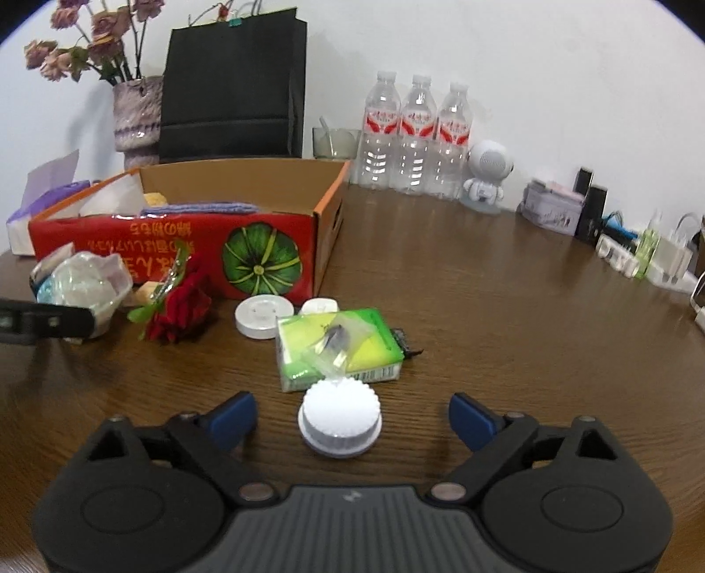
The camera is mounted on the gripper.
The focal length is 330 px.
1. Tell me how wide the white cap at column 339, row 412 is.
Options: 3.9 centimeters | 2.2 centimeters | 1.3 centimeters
3.9 centimeters
